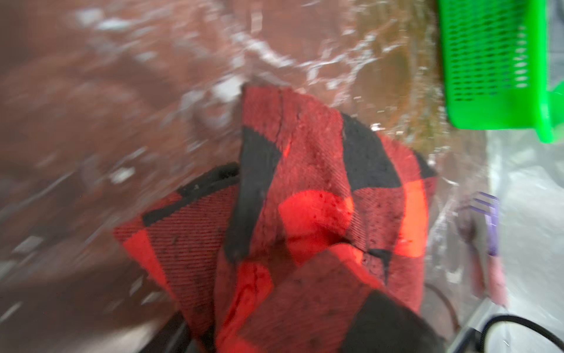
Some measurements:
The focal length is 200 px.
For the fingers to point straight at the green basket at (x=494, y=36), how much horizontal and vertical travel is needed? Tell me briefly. It needs 26.5 centimetres to the right and 12.2 centimetres up.
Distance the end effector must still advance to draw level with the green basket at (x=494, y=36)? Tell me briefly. Around 22.3 centimetres forward.
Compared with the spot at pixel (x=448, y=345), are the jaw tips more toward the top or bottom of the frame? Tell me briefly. The jaw tips are closer to the top edge than the spot at pixel (x=448, y=345).
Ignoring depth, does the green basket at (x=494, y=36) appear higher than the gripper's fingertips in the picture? Yes.
